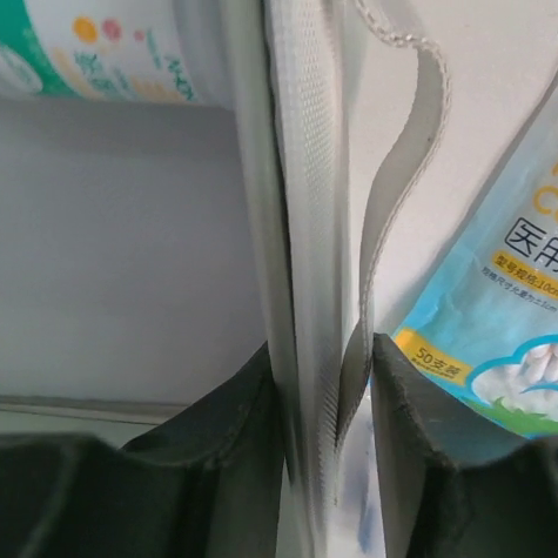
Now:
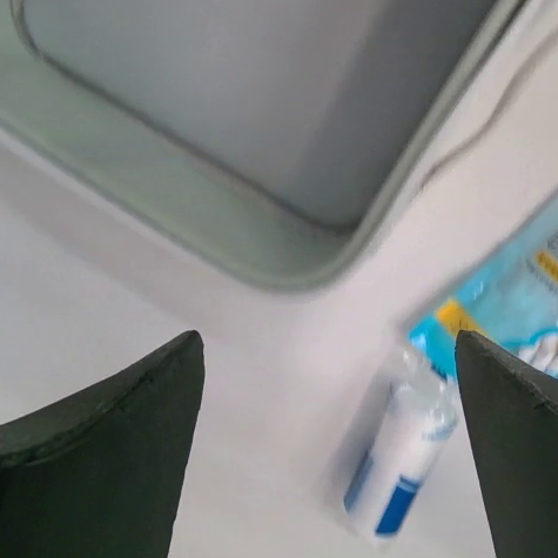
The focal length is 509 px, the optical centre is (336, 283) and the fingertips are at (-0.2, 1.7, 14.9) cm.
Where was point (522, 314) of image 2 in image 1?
[495, 329]
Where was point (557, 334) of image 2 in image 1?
[546, 341]
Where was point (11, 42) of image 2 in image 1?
out of view
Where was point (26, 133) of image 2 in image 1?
out of view
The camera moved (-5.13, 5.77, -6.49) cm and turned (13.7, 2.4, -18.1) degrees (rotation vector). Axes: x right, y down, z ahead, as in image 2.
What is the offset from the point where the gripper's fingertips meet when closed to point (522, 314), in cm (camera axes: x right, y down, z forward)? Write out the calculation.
Same point in image 1: (495, 329)
Lens distortion: small
With the camera's turn undone = (495, 329) rotated by (-13.7, -2.4, 18.1) degrees = (438, 501)
Shift in y = 501 - 314 = 187 px
Pixels from centre = 501 - 283 = 218 px
Depth = (focal length × move down - pixels from centre × move ahead) / shift = (509 × 5.77 - 218 × (-6.49)) / 187 = (2936.93 - (-1414.82)) / 187 = 4351.75 / 187 = 23.3 cm
Right of the camera = (x - centre x) × depth / focal length = (522 - 336) × 23.3 / 509 = 8.5 cm
Down from the camera = (y - centre y) × depth / focal length = (314 - 283) × 23.3 / 509 = 1.4 cm
Offset = (right, down, depth) - fingertips = (8.5, 1.4, 23.3) - (-0.2, 1.7, 14.9) = (8.7, -0.3, 8.4) cm
Would the fingertips close on that exact spot? no
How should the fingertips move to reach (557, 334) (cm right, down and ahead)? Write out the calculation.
Same point in image 1: (546, 341)
Lens distortion: small
With the camera's turn undone = (546, 341) rotated by (-13.7, -2.4, 18.1) degrees = (486, 531)
Shift in y = 531 - 334 = 197 px
Pixels from centre = 531 - 283 = 248 px
Depth = (focal length × move down - pixels from centre × move ahead) / shift = (509 × 5.77 - 248 × (-6.49)) / 197 = (2936.93 - (-1609.52)) / 197 = 4546.45 / 197 = 23.1 cm
Right of the camera = (x - centre x) × depth / focal length = (557 - 336) × 23.1 / 509 = 10.0 cm
Down from the camera = (y - centre y) × depth / focal length = (334 - 283) × 23.1 / 509 = 2.3 cm
Offset = (right, down, depth) - fingertips = (10.0, 2.3, 23.1) - (-0.2, 1.7, 14.9) = (10.2, 0.6, 8.2) cm
Would the fingertips close on that exact spot? no
